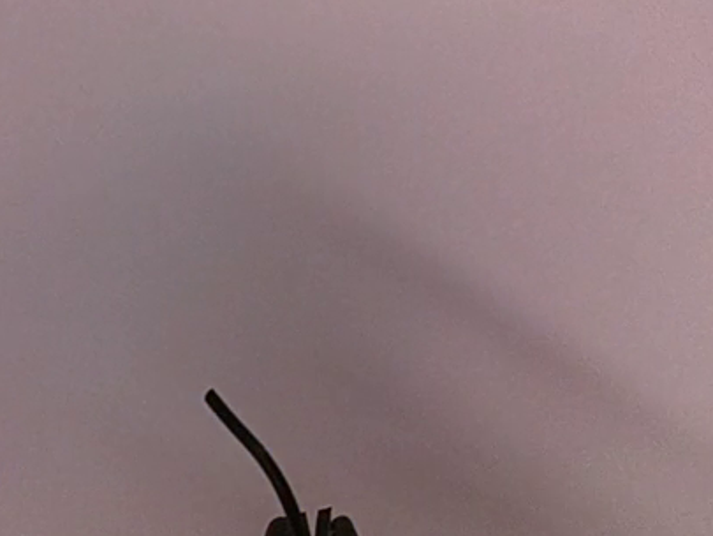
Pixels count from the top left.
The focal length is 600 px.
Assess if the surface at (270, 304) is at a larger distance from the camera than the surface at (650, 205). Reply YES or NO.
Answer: YES.
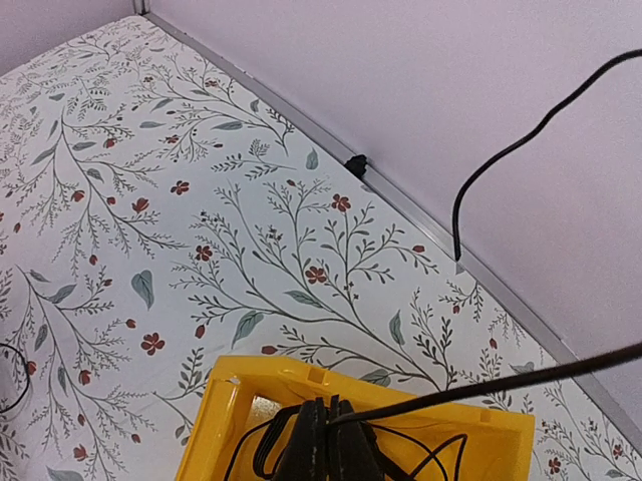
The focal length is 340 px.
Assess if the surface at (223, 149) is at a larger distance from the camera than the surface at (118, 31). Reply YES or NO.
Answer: NO.
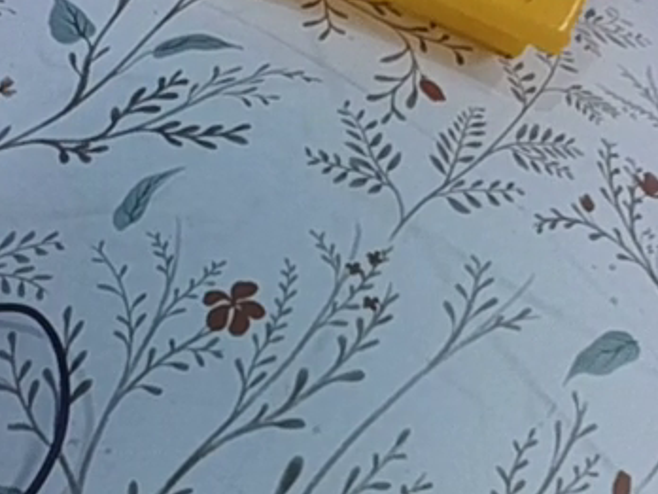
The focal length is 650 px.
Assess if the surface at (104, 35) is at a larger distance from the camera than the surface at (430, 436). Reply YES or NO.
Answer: YES.
